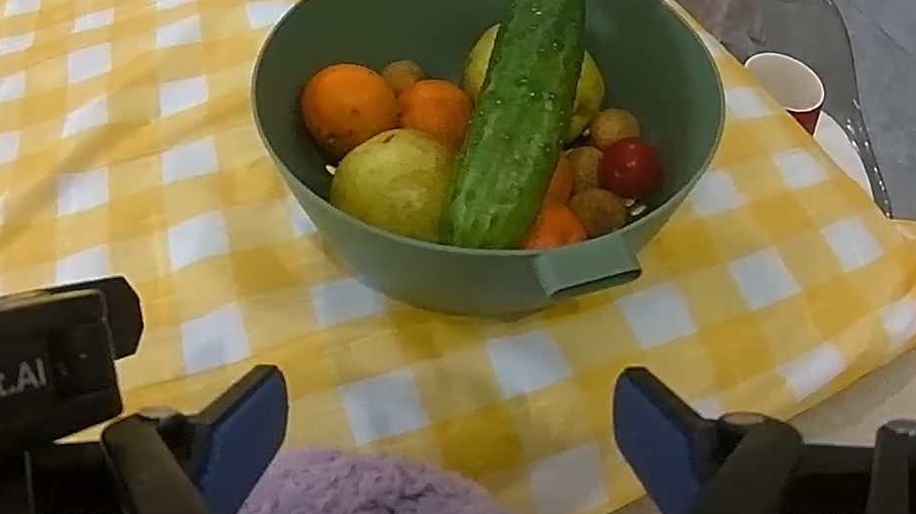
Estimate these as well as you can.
Measuring sideways from the small red tomato located at (631,164), which edge of the frame, left or right, could a ruler reach only in the longest distance?
A) right
B) left
B) left

If the camera were level and pointing due south, would the small red tomato located at (631,164) be toward the east or west?
A) east
B) west
B) west

